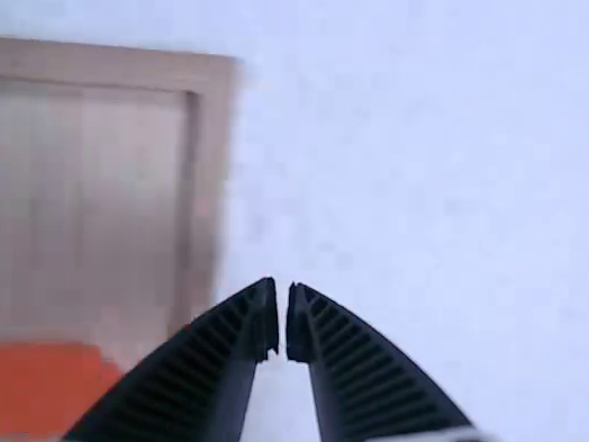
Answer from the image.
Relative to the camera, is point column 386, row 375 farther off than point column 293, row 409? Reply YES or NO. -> NO
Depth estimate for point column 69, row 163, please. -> That's 15.1 cm.
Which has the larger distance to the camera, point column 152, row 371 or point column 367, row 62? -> I think point column 367, row 62.
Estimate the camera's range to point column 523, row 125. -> It's roughly 16.1 cm from the lens.
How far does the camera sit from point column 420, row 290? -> 16.4 cm.
